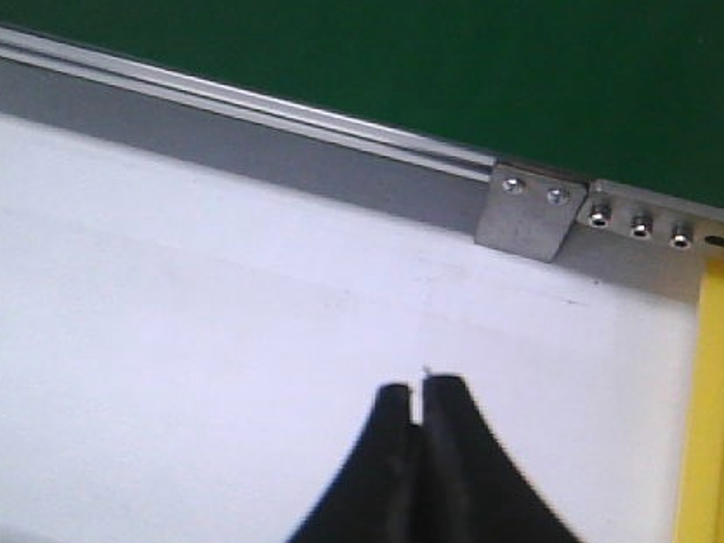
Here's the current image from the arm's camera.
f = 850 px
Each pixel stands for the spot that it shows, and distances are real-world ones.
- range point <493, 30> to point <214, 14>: 10.2 centimetres
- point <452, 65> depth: 30.3 centimetres
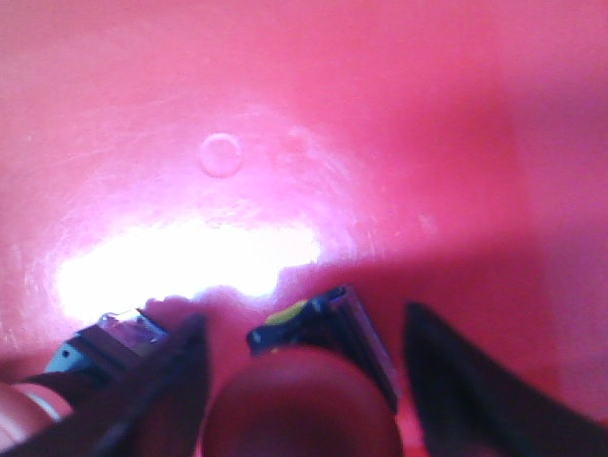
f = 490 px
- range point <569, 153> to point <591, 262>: 3.4 centimetres
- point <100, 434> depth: 6.9 centimetres
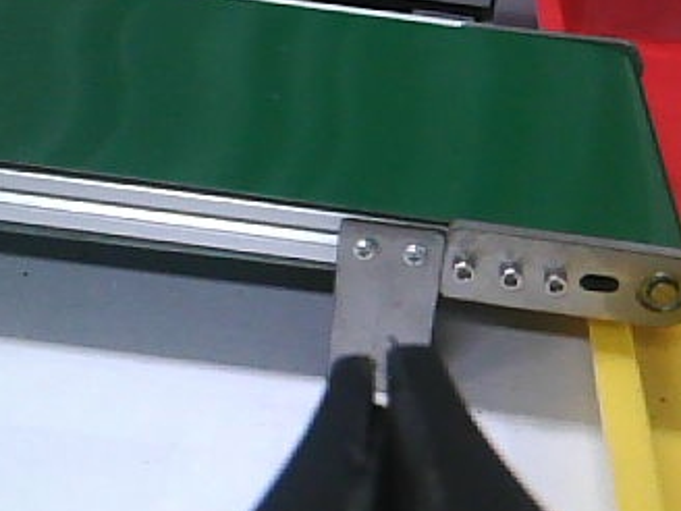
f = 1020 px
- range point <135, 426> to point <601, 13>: 39.4 centimetres
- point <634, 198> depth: 33.5 centimetres
